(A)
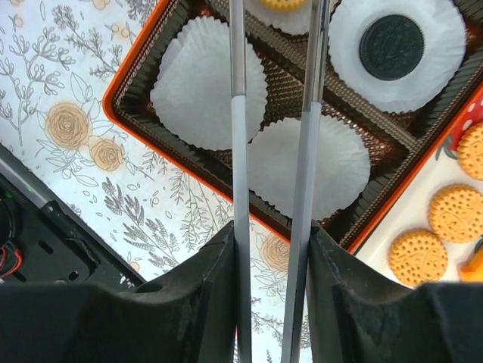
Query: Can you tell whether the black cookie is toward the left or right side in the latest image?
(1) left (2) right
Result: 2
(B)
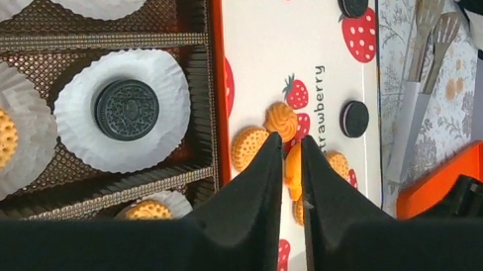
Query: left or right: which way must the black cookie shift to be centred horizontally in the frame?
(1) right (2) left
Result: 1
